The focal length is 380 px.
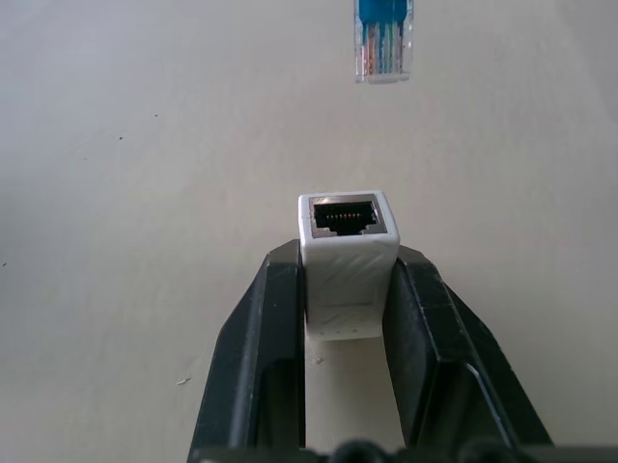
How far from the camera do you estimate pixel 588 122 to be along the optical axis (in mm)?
147

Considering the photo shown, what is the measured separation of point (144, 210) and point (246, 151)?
0.043 meters

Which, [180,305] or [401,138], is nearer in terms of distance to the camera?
[180,305]

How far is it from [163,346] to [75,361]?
0.96 inches

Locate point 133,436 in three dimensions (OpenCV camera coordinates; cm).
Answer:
(-4.2, 4.9, 9.0)

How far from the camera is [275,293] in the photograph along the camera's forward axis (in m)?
0.070

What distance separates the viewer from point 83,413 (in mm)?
94

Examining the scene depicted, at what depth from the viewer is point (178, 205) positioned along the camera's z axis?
132 mm

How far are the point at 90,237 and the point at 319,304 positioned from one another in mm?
86

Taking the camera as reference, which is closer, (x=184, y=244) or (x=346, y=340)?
(x=346, y=340)

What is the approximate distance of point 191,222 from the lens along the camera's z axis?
0.128m

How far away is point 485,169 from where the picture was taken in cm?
13.5

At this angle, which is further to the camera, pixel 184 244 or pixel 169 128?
pixel 169 128

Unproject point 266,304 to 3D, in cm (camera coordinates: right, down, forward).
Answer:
(-0.8, 1.3, 6.8)

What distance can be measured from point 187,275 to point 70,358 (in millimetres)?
38

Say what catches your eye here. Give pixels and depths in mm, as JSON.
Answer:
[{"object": "white coupler", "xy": [348, 232], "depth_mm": 85}]

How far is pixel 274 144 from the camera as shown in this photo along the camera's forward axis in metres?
0.148

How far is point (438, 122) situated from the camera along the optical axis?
151mm
